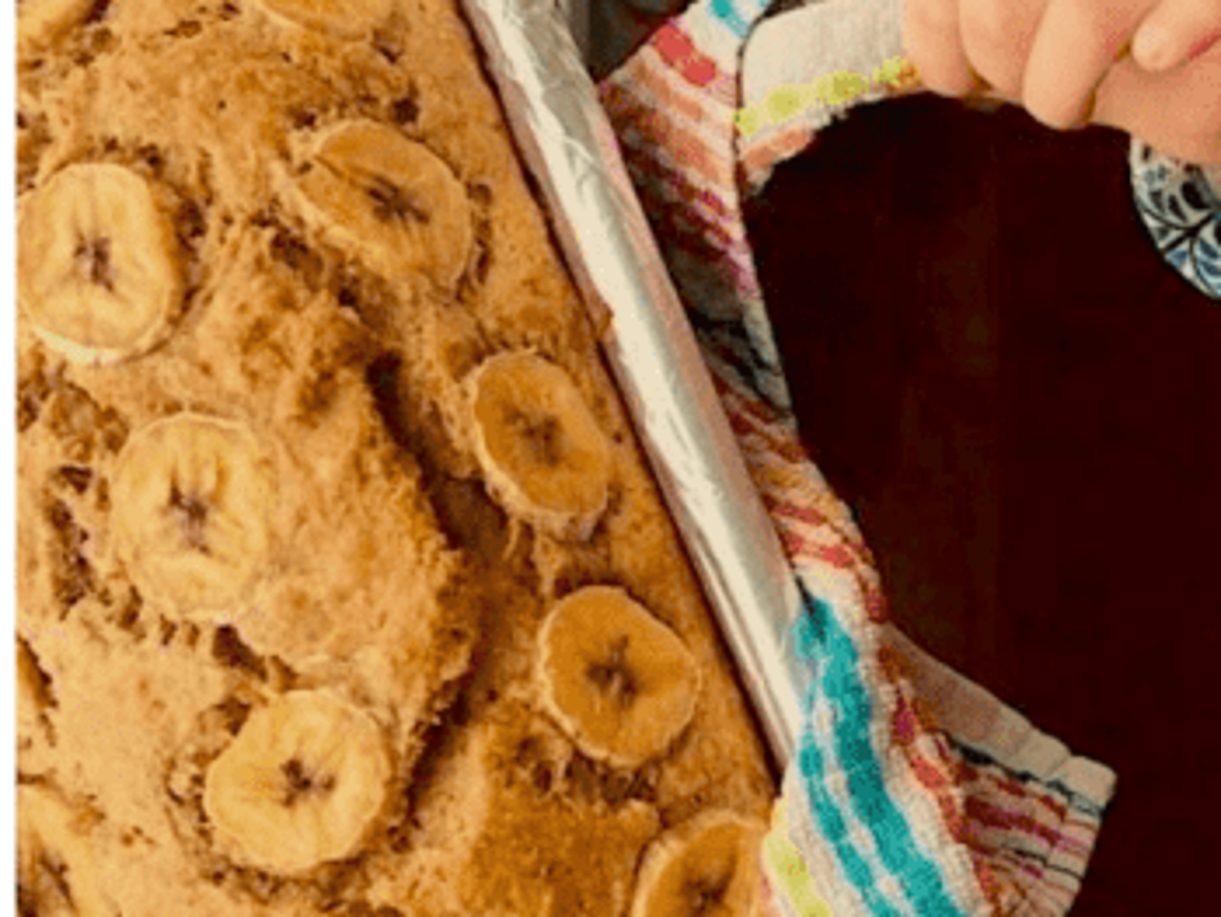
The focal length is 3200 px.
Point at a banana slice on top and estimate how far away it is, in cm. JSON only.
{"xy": [193, 514], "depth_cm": 45.7}
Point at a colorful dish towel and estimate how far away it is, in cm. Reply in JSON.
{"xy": [877, 716], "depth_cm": 45.9}
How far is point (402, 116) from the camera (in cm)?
47.7
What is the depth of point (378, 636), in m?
0.459
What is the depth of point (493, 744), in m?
0.462
